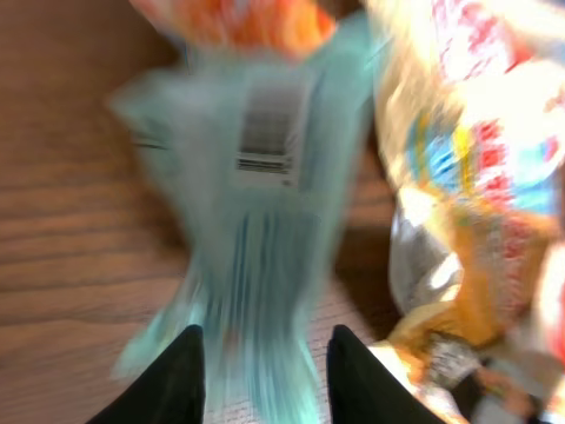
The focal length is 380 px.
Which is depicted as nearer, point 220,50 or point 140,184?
point 220,50

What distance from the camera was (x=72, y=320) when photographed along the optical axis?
0.17 metres

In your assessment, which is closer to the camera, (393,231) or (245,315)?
(245,315)

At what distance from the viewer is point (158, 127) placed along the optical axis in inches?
6.63

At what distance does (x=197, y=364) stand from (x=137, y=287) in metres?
0.10

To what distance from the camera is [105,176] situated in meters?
0.17

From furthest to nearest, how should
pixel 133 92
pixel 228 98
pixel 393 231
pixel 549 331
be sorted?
1. pixel 393 231
2. pixel 133 92
3. pixel 228 98
4. pixel 549 331

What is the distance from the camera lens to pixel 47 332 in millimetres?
167

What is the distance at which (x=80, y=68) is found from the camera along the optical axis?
0.538ft

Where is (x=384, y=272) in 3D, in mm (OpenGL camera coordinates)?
(50, -30, -192)

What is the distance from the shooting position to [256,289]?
0.15 meters

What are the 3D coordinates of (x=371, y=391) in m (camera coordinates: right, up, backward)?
(0.015, -0.031, -0.066)

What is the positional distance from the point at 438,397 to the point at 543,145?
0.290ft

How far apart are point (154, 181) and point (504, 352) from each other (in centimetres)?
15.1

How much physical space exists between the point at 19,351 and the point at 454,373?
18.2 centimetres

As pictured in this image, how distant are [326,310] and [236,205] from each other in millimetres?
74

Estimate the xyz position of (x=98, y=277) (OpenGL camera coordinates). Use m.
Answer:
(-0.084, -0.030, -0.170)

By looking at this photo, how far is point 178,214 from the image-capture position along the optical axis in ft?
0.57

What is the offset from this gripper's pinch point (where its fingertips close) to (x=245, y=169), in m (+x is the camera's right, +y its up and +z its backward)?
(-0.009, 0.051, -0.056)

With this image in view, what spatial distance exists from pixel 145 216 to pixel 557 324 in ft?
0.52

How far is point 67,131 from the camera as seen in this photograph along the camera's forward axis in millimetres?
165

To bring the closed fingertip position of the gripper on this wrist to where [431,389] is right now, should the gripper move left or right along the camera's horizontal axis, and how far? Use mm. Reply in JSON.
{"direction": "right", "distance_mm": 58}

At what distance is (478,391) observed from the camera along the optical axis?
131 millimetres

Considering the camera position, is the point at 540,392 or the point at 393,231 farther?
the point at 393,231

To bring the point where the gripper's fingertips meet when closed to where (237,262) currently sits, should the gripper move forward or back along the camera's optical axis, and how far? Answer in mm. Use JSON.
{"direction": "forward", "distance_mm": 60}

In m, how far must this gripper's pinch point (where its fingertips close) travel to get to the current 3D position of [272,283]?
0.06

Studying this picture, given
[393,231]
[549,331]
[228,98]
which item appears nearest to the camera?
[549,331]
